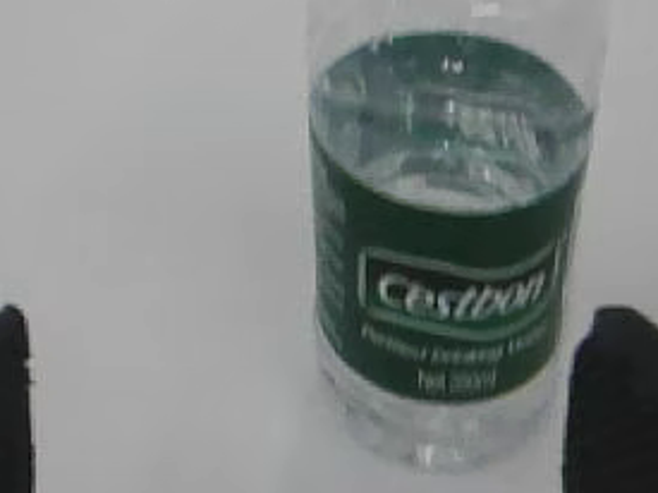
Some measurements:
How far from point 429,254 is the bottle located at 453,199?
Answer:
0.014 m
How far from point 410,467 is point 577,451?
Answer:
0.161 m
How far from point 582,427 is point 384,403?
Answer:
0.147 m
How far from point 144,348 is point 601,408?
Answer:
0.210 m
